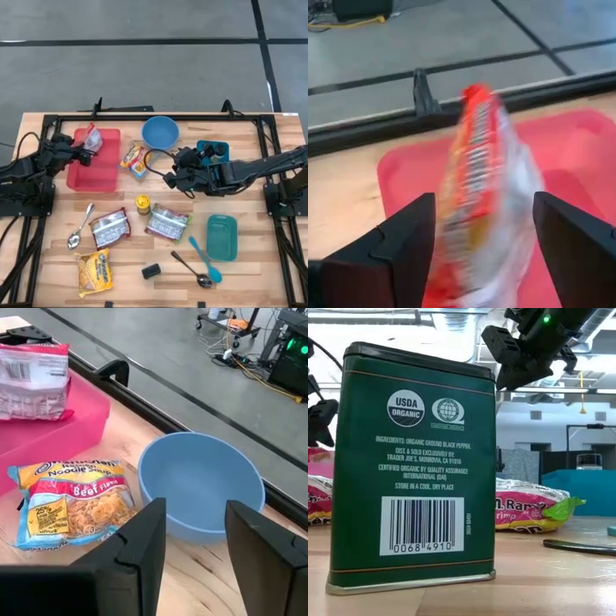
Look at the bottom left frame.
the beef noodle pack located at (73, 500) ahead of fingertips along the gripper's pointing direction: 159mm.
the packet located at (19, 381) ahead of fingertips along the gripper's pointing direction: 279mm.
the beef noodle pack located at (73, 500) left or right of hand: Left.
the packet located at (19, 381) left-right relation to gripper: Left.
